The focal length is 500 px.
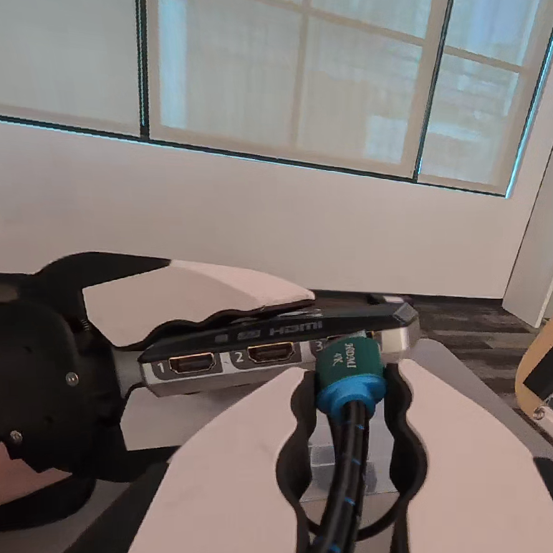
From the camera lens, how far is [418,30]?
10.036 ft

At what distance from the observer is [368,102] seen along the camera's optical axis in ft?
10.186

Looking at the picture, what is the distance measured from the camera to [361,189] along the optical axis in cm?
316.2

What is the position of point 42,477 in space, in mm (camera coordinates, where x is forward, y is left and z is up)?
(380, 171, -153)

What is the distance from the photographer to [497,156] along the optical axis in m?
3.369

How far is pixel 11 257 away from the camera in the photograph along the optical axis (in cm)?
286.6

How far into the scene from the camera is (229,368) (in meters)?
0.170

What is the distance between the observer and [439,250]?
3.398 meters

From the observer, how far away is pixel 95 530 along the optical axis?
79mm

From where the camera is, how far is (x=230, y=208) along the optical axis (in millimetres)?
3029
